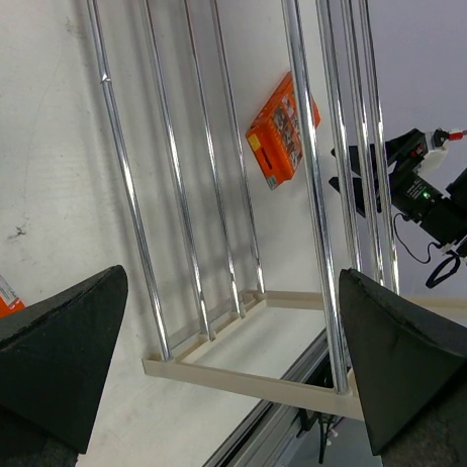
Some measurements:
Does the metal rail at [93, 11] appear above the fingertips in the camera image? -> Yes.
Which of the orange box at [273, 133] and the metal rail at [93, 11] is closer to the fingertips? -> The metal rail.
